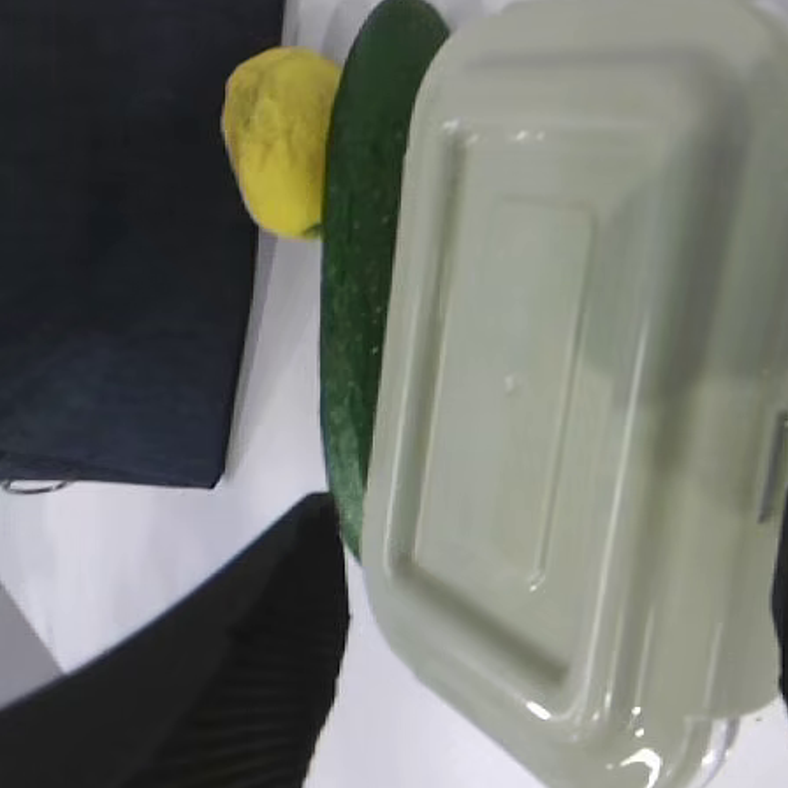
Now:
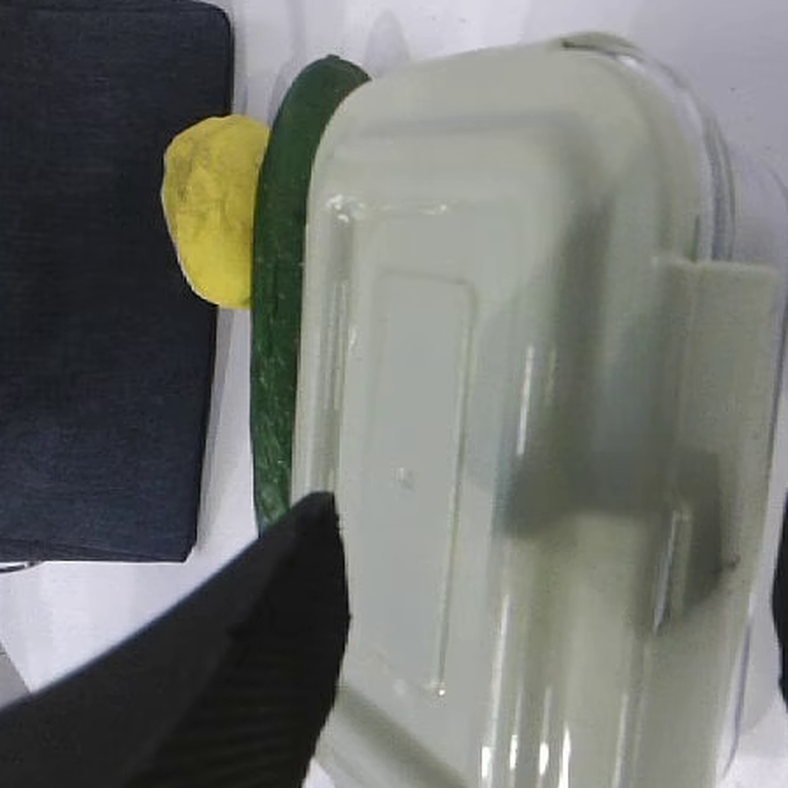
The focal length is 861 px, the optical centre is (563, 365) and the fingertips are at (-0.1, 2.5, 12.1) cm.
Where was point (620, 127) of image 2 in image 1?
[757, 64]
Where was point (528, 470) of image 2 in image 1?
[645, 382]
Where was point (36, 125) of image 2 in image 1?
[94, 48]
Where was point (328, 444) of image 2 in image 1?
[429, 352]
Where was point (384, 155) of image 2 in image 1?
[504, 85]
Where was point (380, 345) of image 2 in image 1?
[487, 266]
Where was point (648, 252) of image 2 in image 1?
[780, 180]
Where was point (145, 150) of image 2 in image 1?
[198, 79]
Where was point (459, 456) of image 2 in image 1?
[572, 368]
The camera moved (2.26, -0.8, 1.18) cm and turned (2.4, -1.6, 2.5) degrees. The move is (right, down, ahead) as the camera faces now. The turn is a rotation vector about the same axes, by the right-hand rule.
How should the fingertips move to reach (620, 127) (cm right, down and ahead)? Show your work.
In image 1: (757, 64)
Lens distortion: small
Corrected for the turn = (757, 64) rotated by (-2.4, 1.6, -2.5) degrees = (767, 94)
Shift in x = 767 - 620 = 147 px
Pixels from centre = 767 - 563 = 204 px
Depth = (focal length * move right - pixels from centre * move ahead) / shift = (861 * 2.26 - 204 * 1.18) / 147 = (1945.86 - 240.72) / 147 = 1705.14 / 147 = 11.6 cm
Right of the camera = (x - centre x) * depth / focal length = (620 - 563) * 11.6 / 861 = 0.8 cm
Down from the camera = (y - centre y) * depth / focal length = (127 - 365) * 11.6 / 861 = -3.2 cm
Offset = (right, down, depth) - fingertips = (0.8, -3.2, 11.6) - (-0.1, 2.5, 12.1) = (0.9, -5.7, -0.5) cm
Between the fingers? no
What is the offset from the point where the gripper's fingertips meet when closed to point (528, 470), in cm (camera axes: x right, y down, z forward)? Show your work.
In image 1: (645, 382)
Lens distortion: small
Corrected for the turn = (645, 382) rotated by (-2.4, 1.6, -2.5) degrees = (671, 414)
Shift in x = 671 - 528 = 143 px
Pixels from centre = 671 - 563 = 108 px
Depth = (focal length * move right - pixels from centre * move ahead) / shift = (861 * 2.26 - 108 * 1.18) / 143 = (1945.86 - 127.44) / 143 = 1818.42 / 143 = 12.7 cm
Right of the camera = (x - centre x) * depth / focal length = (528 - 563) * 12.7 / 861 = -0.5 cm
Down from the camera = (y - centre y) * depth / focal length = (470 - 365) * 12.7 / 861 = 1.5 cm
Offset = (right, down, depth) - fingertips = (-0.5, 1.5, 12.7) - (-0.1, 2.5, 12.1) = (-0.4, -1.0, 0.6) cm
Between the fingers? maybe
